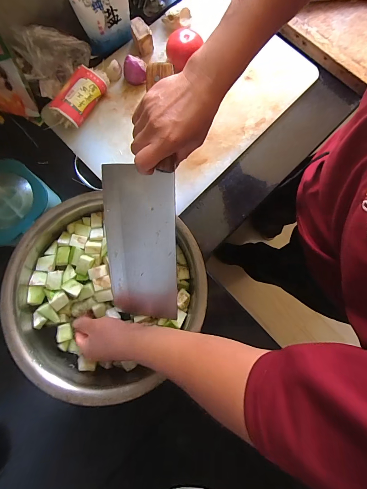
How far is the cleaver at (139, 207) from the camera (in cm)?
37.9
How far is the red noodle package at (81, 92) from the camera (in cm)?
52.0
